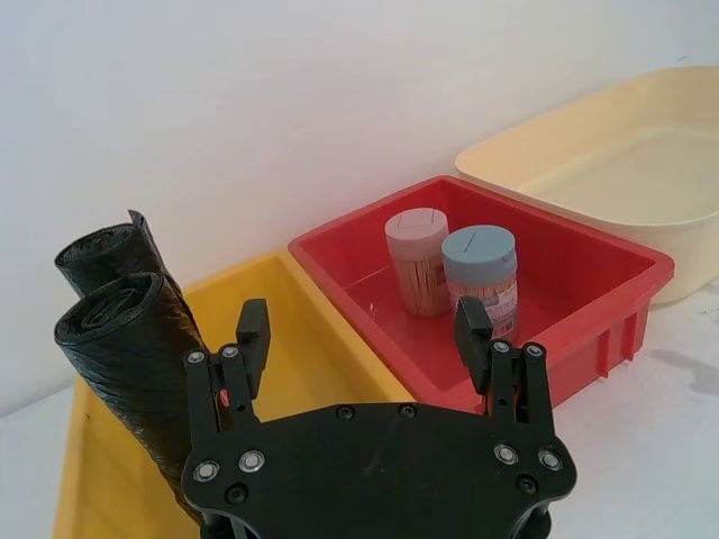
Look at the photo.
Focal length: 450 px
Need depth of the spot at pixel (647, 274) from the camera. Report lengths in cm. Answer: 25.9 cm
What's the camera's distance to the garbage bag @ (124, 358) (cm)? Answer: 17.5 cm
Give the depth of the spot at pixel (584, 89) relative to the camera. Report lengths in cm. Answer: 57.3 cm
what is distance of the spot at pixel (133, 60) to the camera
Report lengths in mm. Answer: 355 mm
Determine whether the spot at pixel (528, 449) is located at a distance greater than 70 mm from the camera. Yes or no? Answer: yes
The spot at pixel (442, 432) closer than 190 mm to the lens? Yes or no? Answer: yes
